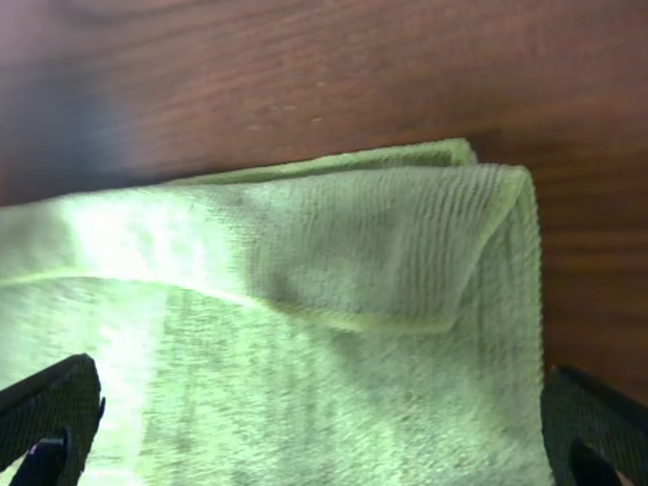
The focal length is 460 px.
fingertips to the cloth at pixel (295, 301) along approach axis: 2.2 inches
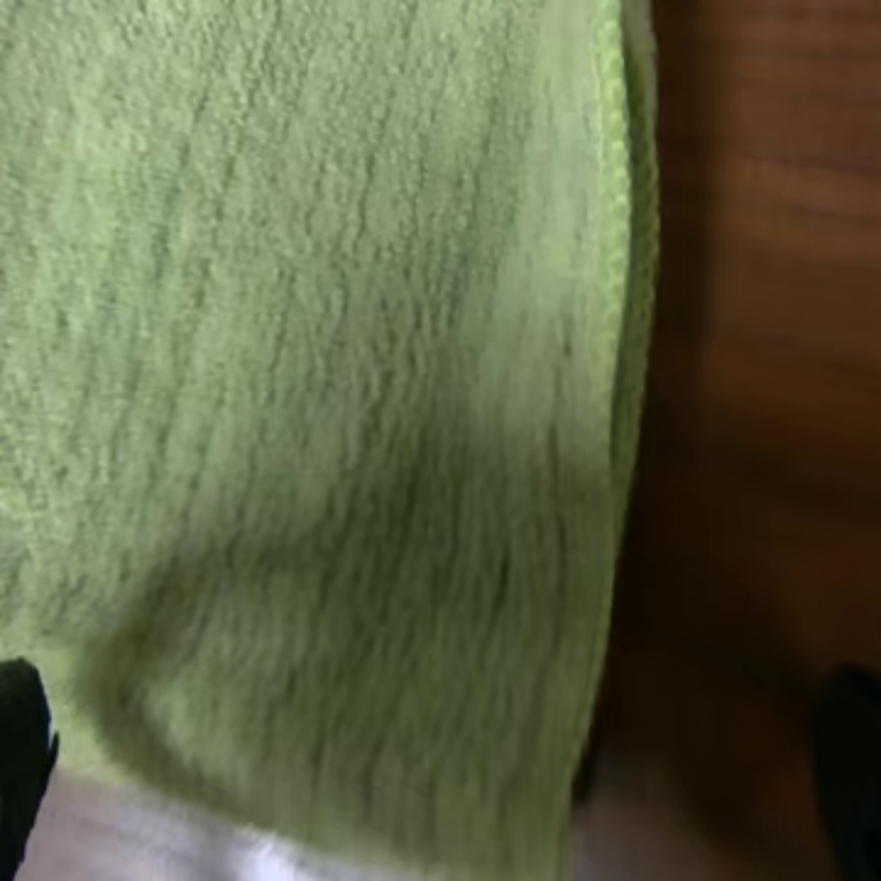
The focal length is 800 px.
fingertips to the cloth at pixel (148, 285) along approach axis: 1.9 inches
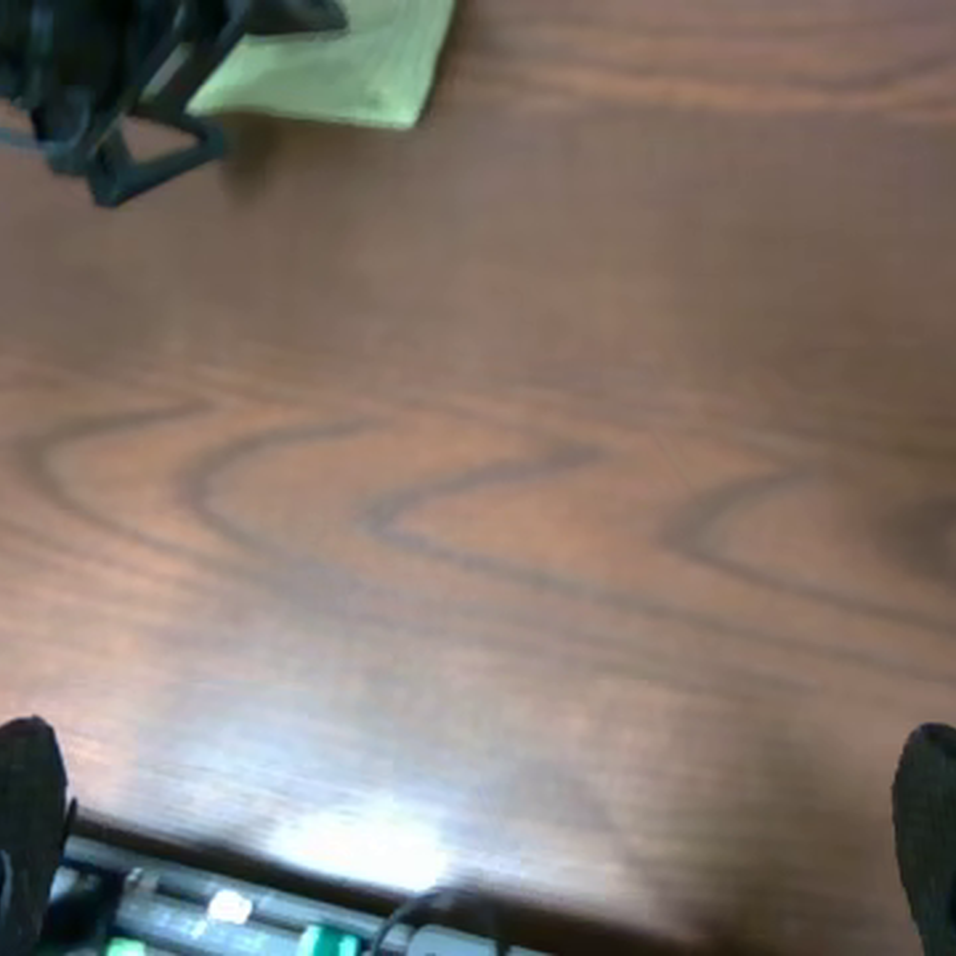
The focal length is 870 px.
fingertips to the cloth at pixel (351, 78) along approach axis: 17.0 inches
